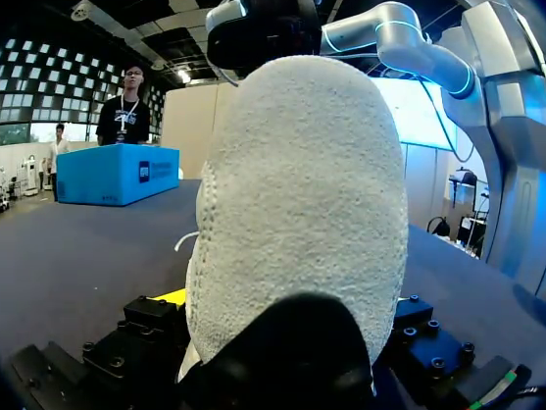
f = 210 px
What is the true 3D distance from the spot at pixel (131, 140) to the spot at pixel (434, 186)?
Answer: 3.27 m
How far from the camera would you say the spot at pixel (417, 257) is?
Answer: 0.22 m
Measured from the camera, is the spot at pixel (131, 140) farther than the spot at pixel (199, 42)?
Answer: no
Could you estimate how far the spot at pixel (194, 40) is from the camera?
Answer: 3.68 m
